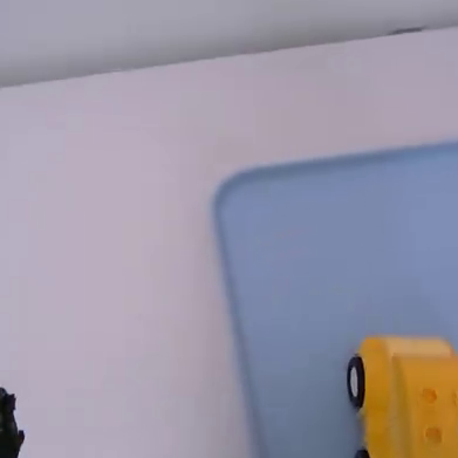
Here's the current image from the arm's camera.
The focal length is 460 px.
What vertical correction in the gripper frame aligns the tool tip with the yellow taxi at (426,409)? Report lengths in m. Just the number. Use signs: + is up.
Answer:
-0.082
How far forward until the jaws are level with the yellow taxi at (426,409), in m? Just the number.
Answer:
0.081
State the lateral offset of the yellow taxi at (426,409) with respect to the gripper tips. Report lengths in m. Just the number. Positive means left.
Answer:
-0.084
